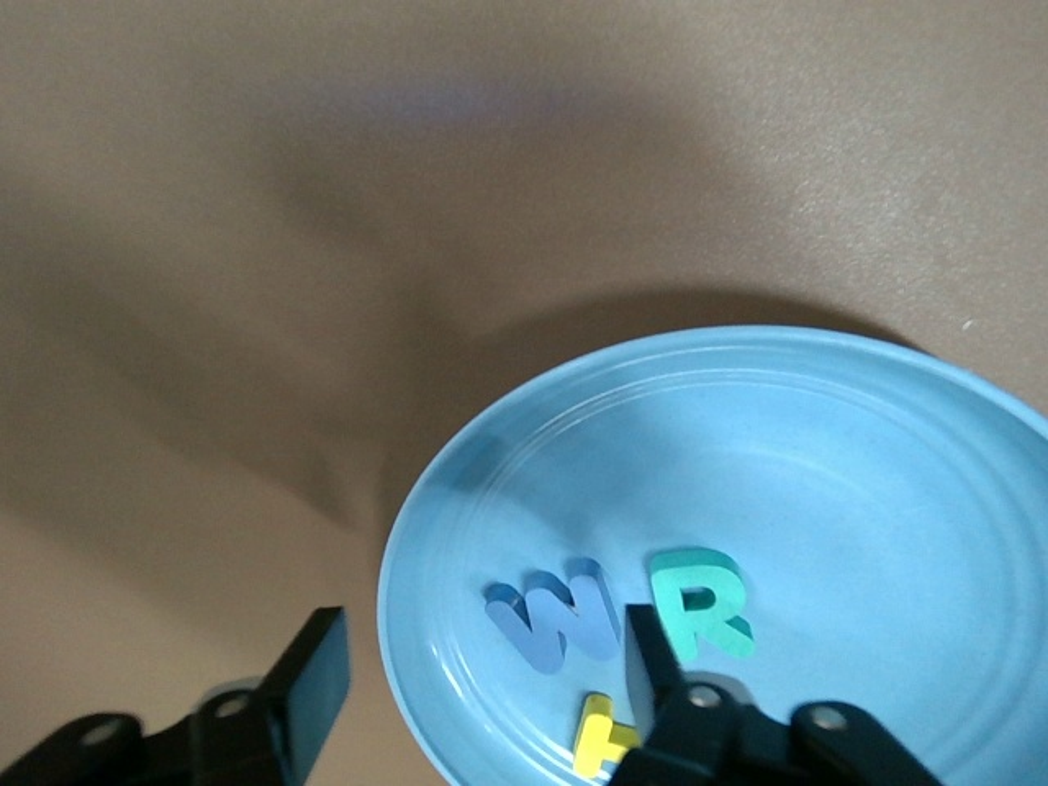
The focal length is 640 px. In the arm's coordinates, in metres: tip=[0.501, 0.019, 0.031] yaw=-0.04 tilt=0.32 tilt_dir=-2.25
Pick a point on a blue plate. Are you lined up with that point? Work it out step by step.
Blue plate: at (852, 475)
Where the gripper would land: (509, 560)
Offset right in the picture ~ 0.092 m
Offset up in the picture ~ 0.035 m
Picture right, in the arm's axes = (cos(yaw), sin(yaw)) = (cos(-0.04), sin(-0.04)) = (0.999, -0.040)
Picture up, in the arm's axes = (-sin(yaw), cos(yaw)) = (0.040, 0.999)
Move = offset right * picture right + offset up * picture up = 0.092 * (0.999, -0.040) + 0.035 * (0.040, 0.999) = (0.093, 0.031) m
Goal = tip + move = (0.501, 0.019) + (0.093, 0.031) = (0.594, 0.050) m
Distance to move = sqrt(0.093**2 + 0.031**2) = 0.098 m
Lined up (within 0.02 m)? 0.098 >= 0.02, so no
